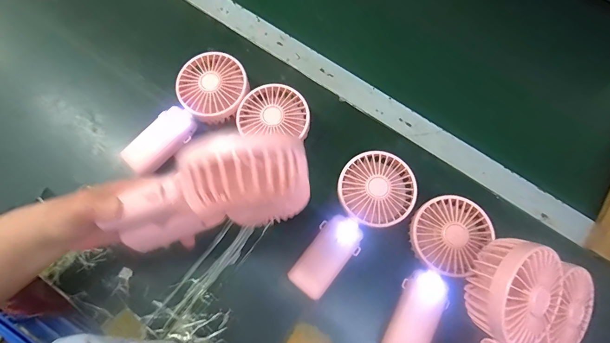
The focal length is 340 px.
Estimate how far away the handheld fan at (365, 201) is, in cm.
39.4
